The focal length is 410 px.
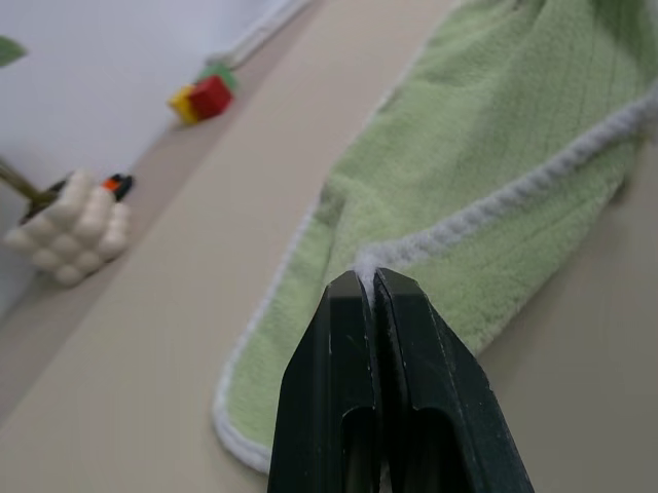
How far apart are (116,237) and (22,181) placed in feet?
0.34

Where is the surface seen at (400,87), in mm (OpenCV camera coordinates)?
(50, -117, 291)

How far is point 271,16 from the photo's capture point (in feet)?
2.13

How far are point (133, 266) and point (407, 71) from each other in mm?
306

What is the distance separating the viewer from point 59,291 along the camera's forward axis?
1.459 feet

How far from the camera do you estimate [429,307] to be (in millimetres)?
75

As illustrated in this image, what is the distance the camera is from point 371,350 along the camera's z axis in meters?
0.07

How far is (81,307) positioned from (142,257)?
7.7 centimetres

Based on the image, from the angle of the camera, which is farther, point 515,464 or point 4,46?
point 4,46

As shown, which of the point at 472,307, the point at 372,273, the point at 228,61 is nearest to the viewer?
the point at 372,273

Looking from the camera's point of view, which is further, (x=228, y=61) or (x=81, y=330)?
(x=228, y=61)

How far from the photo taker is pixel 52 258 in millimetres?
413

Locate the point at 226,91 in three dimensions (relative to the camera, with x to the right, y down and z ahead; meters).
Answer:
(-0.143, -0.218, 0.556)

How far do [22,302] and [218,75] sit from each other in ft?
1.23

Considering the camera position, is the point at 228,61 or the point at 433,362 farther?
the point at 228,61

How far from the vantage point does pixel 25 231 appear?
1.290 ft

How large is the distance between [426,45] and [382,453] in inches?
13.28

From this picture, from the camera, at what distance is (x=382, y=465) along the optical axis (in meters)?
0.07

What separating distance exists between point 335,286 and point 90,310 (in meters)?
0.37

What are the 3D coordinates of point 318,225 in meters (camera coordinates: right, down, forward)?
(-0.007, -0.014, 0.231)

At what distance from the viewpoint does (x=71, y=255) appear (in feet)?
1.36

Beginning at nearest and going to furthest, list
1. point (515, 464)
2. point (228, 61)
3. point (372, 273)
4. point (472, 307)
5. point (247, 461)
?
point (515, 464) < point (372, 273) < point (472, 307) < point (247, 461) < point (228, 61)

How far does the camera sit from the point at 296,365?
6.8 cm
